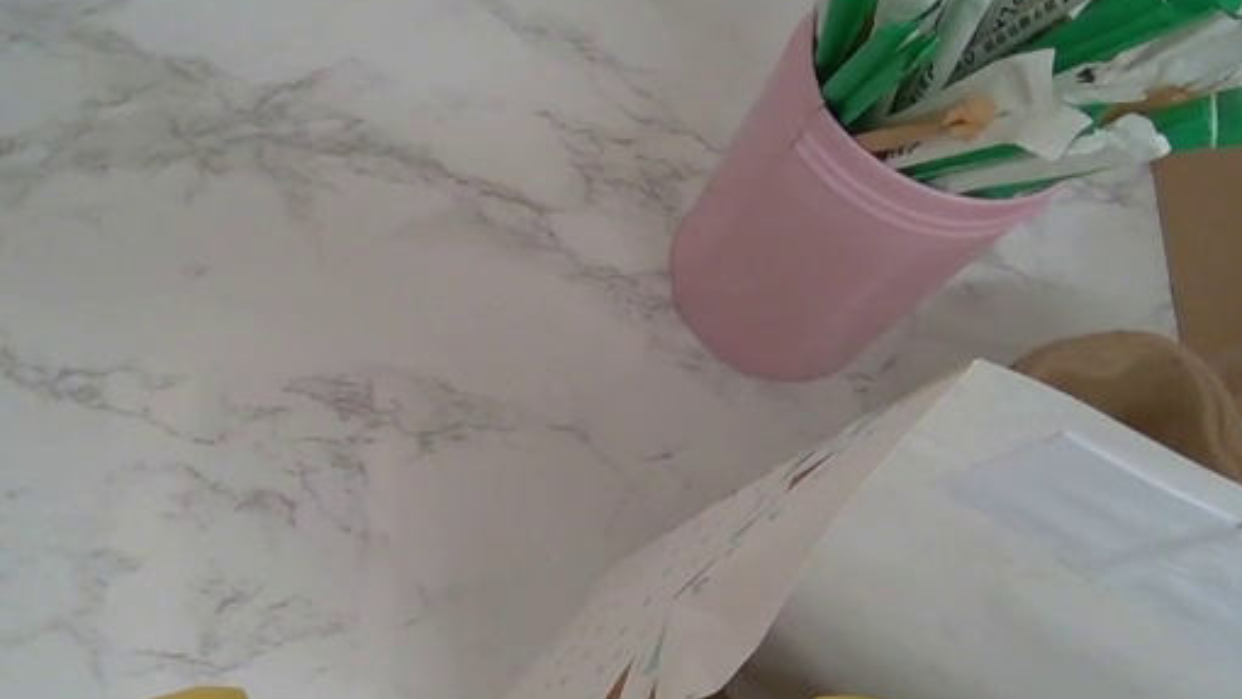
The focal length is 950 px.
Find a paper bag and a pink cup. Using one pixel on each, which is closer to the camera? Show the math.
Paper bag: pixel (999, 561), depth: about 22.0 cm
Pink cup: pixel (809, 244), depth: about 34.4 cm
Comparison: 22.0 < 34.4
Answer: paper bag
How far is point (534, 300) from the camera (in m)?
0.436
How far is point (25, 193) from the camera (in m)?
0.416
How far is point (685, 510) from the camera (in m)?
0.419
